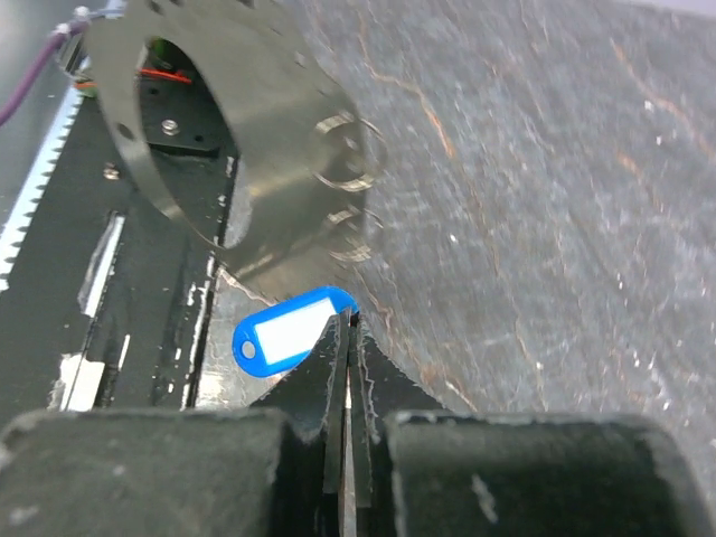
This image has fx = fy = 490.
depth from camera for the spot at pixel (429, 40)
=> The camera is 466 millimetres from the spot at pixel (429, 40).
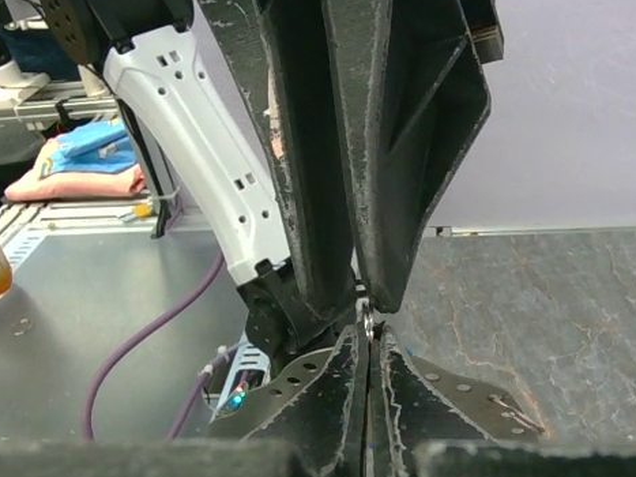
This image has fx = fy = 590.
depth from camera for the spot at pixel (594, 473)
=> The camera is 30 millimetres from the spot at pixel (594, 473).
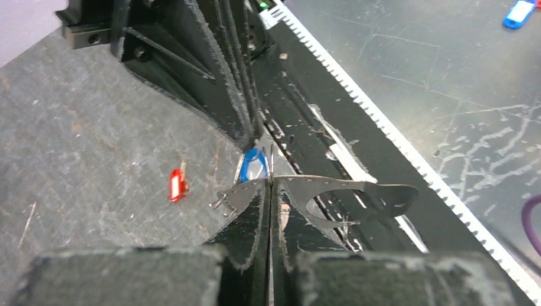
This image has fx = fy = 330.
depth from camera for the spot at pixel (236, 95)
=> The camera is 155 millimetres from the spot at pixel (236, 95).
